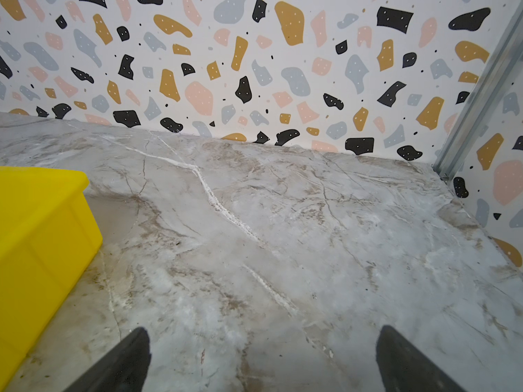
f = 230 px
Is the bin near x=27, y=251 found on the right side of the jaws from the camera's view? No
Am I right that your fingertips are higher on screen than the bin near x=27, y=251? No.
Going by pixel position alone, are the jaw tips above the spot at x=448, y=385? Yes.
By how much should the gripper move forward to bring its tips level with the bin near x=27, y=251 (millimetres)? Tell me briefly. Looks like 65 millimetres.
